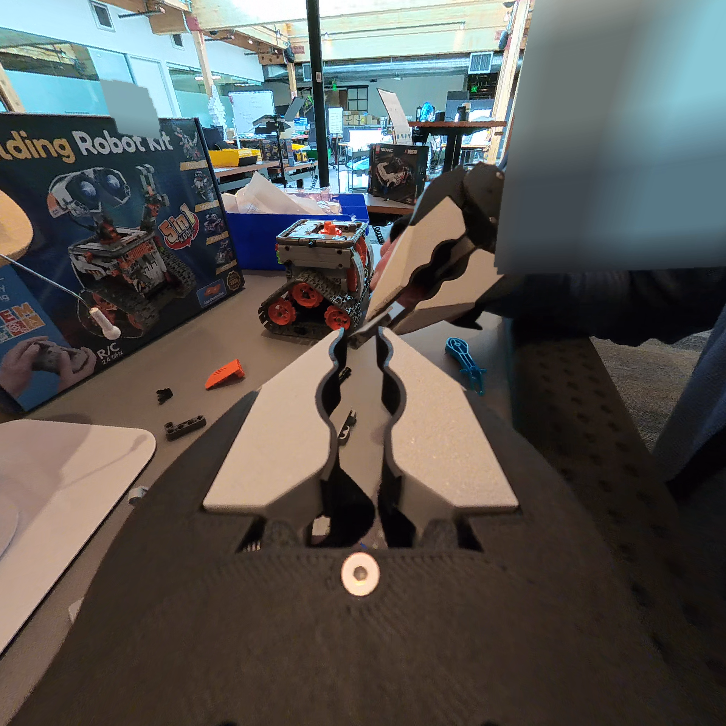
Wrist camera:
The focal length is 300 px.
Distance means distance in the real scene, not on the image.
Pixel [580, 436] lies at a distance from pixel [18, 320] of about 19.2 inches.
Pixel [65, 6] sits 173.4 inches from the camera.
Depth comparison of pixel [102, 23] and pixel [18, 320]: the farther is pixel [102, 23].
